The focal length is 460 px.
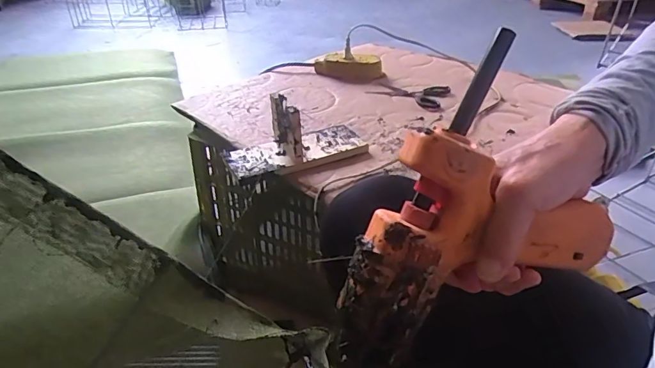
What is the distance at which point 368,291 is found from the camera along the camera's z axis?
26.0 cm

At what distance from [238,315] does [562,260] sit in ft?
0.759

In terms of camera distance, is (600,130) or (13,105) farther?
(13,105)

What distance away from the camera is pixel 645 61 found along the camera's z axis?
1.029ft

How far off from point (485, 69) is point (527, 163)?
0.203 ft

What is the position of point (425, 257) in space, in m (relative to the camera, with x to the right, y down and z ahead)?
(0.055, 0.041, 0.257)

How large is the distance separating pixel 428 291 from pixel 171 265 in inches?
7.35

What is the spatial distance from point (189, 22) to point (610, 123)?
8.288 ft

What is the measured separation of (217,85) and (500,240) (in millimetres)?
1667

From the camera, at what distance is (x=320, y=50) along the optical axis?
2322mm

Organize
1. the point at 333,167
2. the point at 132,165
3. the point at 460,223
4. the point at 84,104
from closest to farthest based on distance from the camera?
the point at 460,223
the point at 333,167
the point at 132,165
the point at 84,104

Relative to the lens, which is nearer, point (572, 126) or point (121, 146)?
point (572, 126)

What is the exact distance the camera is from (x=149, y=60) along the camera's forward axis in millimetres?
1873

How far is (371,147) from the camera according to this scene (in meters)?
0.690

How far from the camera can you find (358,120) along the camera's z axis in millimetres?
763

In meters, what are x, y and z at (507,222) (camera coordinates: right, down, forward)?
(0.103, 0.022, 0.262)

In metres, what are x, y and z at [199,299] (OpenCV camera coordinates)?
(-0.095, 0.086, 0.341)

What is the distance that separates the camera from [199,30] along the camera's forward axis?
2.347m

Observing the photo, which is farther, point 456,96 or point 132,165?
point 132,165

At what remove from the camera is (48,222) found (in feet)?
1.040

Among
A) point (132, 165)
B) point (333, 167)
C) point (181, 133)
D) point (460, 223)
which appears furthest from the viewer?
point (181, 133)

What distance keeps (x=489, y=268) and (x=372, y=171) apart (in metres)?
0.373

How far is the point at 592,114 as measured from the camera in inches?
11.27
